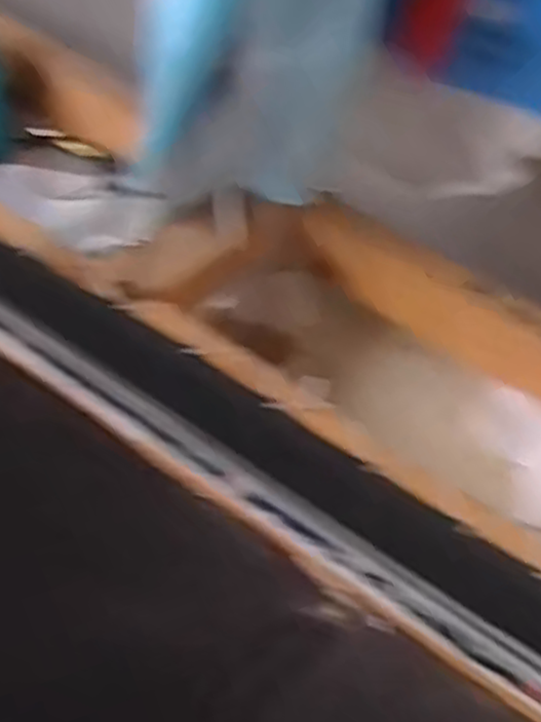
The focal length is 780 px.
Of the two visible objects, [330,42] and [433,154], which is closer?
[330,42]

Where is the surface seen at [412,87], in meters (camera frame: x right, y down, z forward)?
(0.072, -0.138, 0.406)

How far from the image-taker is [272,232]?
45.2 cm

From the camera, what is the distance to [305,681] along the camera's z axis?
1.246 ft

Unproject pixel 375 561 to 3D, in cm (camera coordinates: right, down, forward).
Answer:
(5.3, 10.2, 39.2)

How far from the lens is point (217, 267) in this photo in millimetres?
452

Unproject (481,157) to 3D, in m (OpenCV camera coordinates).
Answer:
(0.117, -0.112, 0.441)

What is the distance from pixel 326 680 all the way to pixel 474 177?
0.290 m

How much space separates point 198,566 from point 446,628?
0.135 meters

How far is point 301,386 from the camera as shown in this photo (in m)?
0.370

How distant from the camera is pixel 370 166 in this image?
1.469 ft

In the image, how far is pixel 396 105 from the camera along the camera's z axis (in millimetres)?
410

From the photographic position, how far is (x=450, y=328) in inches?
19.61

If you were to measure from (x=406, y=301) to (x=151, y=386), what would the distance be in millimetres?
172

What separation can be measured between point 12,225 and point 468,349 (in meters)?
0.283

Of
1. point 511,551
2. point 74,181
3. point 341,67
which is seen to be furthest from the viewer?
point 74,181

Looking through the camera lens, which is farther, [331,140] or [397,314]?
[397,314]

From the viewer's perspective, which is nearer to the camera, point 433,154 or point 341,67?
point 341,67

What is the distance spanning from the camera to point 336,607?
0.401m

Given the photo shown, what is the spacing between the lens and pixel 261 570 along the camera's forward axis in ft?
1.353

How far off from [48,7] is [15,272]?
0.841 ft

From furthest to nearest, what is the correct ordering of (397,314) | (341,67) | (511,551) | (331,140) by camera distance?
(397,314) → (331,140) → (341,67) → (511,551)

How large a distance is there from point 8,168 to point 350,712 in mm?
411
